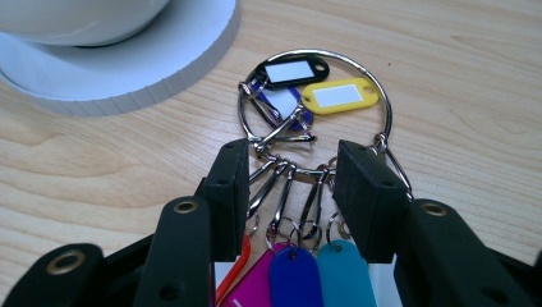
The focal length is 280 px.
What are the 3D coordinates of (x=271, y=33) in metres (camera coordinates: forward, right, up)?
(0.191, 0.001, 0.082)

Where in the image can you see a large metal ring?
[389, 110]

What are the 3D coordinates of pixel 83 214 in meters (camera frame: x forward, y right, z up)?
(0.139, -0.094, -0.031)

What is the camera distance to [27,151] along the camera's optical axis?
15.6 centimetres

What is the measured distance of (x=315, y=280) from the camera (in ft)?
0.374

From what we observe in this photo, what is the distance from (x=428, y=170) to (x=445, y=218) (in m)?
0.091

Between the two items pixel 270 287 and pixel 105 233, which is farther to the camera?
pixel 105 233

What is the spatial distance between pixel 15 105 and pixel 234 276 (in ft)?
0.563

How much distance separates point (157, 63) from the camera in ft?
0.533

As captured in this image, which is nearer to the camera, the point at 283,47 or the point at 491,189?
the point at 491,189

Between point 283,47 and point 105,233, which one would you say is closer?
point 105,233

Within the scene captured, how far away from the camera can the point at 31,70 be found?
0.166 meters

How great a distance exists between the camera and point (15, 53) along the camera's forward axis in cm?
17.2

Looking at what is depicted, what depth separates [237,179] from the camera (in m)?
0.078

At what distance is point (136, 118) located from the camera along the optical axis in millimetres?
164

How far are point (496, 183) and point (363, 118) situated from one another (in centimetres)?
7.4

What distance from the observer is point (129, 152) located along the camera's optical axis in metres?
0.154

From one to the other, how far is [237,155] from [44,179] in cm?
12.6
